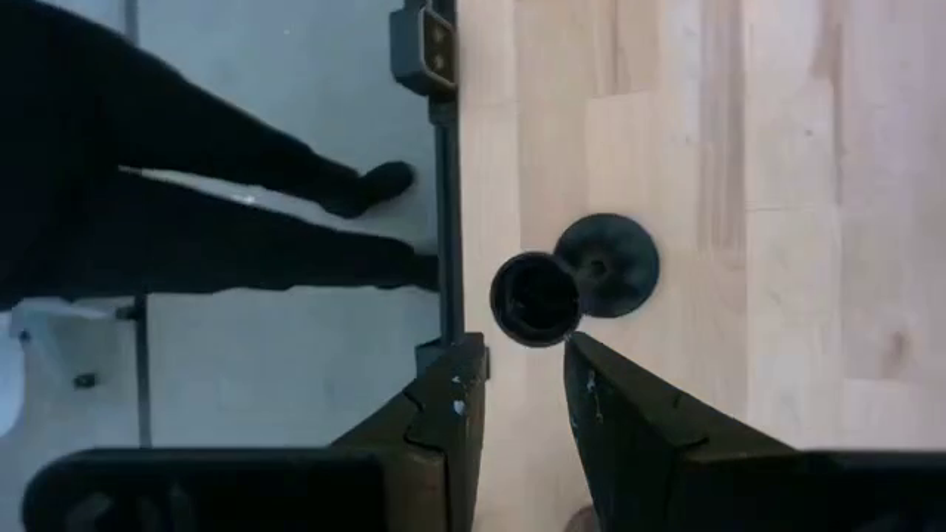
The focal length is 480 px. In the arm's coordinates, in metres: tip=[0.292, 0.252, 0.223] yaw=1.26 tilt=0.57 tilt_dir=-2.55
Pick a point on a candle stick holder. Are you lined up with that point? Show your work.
Candle stick holder: pixel (569, 288)
Going straight down, the gripper lands at: (643, 293)
Offset right in the image ≈ -0.005 m
Offset up in the image ≈ 0.011 m
Image right, in the arm's axes = (cos(yaw), sin(yaw)) = (cos(1.26), sin(1.26)) = (0.306, 0.952)
Image up, in the arm's axes = (-sin(yaw), cos(yaw)) = (-0.952, 0.306)
Move = offset right · image right + offset up · image up = -0.005 · (0.306, 0.952) + 0.011 · (-0.952, 0.306) = (-0.012, -0.001) m
Goal = tip + move = (0.292, 0.252) + (-0.012, -0.001) = (0.280, 0.251) m
Distance to move = √((-0.012)² + (-0.001)²) = 0.012 m
Lined up (within 0.02 m)? 0.012 < 0.02, so yes
